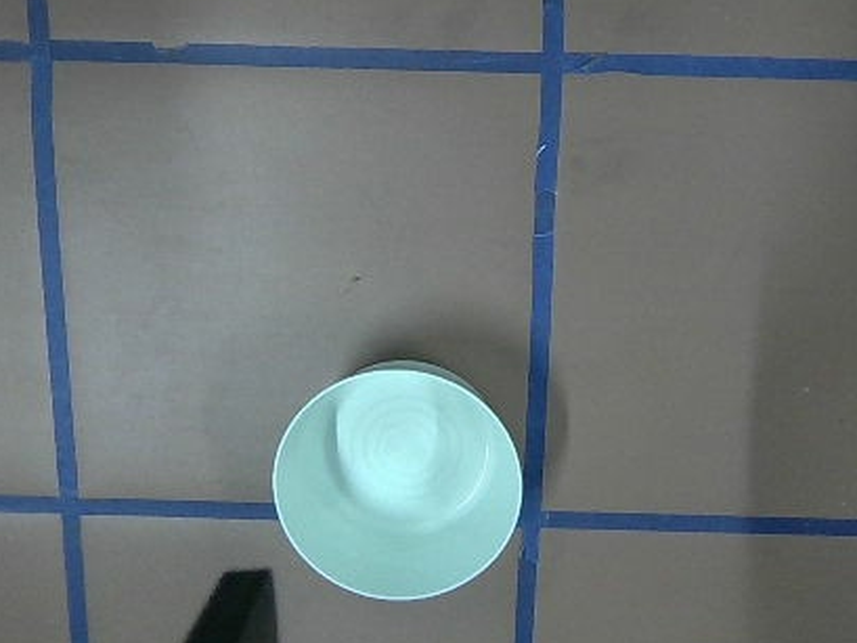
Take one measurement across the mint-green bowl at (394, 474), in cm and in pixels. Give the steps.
Physical size: about 11.8 cm
Edges: (322, 391), (470, 576)
Size in the image = sqrt((470 - 322)^2 + (576 - 391)^2) = 237 px
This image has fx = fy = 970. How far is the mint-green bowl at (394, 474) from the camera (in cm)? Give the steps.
Depth = focal length * physical size / size in the image = 970 * 11.8 / 237 = 48.3 cm
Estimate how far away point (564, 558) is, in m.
0.521
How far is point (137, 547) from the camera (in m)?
0.522
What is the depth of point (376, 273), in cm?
48.7
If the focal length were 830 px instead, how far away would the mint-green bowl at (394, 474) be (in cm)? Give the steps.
Depth = focal length * physical size / size in the image = 830 * 11.8 / 237 = 41.3 cm
